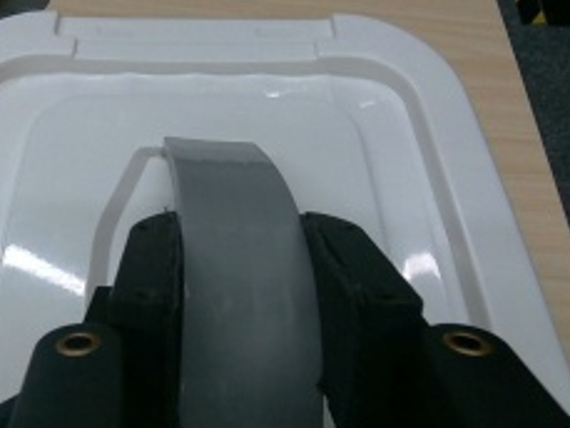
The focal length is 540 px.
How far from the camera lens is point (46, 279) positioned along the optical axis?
178 mm

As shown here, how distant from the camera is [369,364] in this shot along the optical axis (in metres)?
0.079

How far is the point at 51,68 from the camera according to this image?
0.707 feet

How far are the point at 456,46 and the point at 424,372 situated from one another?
0.235 meters

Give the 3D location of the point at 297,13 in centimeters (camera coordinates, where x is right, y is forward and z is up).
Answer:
(0.5, 27.6, 10.0)

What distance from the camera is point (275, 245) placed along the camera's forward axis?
4.03 inches

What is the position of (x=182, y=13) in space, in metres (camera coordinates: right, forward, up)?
(-0.052, 0.269, 0.101)

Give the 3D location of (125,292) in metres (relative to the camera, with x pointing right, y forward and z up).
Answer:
(-0.023, 0.075, -0.011)

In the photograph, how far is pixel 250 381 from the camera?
0.281 feet

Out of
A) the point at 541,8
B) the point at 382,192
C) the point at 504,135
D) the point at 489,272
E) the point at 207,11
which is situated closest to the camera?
the point at 489,272

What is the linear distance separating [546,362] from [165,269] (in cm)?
14.3

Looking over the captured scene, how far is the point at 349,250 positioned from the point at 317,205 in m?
0.115

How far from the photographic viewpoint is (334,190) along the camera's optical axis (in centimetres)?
21.2

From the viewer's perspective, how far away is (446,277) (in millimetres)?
200

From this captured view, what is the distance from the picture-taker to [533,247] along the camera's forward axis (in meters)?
0.223

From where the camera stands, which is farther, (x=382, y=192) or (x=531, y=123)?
(x=531, y=123)

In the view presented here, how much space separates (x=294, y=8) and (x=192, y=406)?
23.8 cm

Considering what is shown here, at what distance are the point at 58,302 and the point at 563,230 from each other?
0.192 metres

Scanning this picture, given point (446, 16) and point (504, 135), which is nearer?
point (504, 135)

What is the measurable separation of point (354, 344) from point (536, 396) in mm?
22

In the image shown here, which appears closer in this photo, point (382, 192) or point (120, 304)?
point (120, 304)

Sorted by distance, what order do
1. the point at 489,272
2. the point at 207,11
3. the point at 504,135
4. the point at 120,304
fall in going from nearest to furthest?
the point at 120,304 → the point at 489,272 → the point at 504,135 → the point at 207,11

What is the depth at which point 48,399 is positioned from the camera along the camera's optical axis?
0.186 ft
